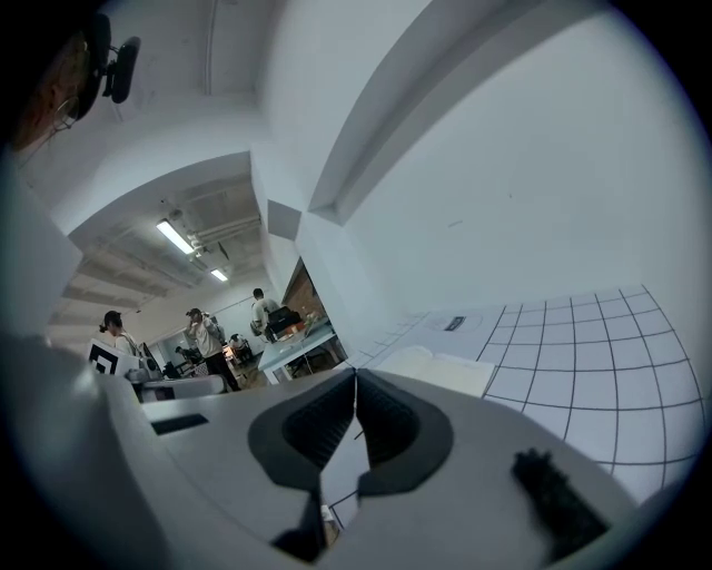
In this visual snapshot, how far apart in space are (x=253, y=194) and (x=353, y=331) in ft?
9.79

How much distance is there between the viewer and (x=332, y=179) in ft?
2.24

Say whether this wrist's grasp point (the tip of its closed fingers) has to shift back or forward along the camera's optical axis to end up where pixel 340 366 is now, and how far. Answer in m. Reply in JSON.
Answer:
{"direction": "forward", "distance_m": 0.439}

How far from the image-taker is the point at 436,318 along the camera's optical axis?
0.57m

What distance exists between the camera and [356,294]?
0.91m

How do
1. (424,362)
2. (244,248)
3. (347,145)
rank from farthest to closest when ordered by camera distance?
(244,248) > (347,145) > (424,362)

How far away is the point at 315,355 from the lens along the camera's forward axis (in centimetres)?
280.5

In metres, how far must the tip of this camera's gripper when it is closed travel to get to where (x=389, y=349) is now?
0.46

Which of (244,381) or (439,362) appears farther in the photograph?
(244,381)

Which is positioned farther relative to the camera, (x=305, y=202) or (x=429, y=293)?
(x=305, y=202)

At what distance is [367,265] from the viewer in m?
0.89

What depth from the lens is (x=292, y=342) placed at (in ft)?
4.48

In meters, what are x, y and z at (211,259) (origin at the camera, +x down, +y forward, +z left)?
(-0.590, 3.193, 3.407)

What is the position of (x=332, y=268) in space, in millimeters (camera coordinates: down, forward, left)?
(-86, 878, 133)

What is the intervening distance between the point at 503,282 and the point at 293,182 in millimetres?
1103

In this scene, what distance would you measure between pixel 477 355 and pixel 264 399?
0.40m

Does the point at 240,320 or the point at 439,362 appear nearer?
the point at 439,362

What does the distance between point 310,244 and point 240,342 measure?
5.37 metres

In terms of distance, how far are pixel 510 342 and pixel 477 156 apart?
0.45 m

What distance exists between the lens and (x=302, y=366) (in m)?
2.71

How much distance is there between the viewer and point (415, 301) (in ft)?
2.31

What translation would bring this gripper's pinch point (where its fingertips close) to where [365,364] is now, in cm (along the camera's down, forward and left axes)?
(19.4, 38.5, -3.3)

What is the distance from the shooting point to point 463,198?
0.39 meters

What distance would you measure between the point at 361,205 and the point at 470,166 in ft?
1.61

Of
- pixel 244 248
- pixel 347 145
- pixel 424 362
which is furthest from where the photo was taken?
pixel 244 248

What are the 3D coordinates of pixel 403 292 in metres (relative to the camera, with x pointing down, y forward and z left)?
(0.033, 0.743, -0.209)

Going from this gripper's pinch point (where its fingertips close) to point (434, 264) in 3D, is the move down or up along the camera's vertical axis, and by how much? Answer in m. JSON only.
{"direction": "up", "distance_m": 0.126}
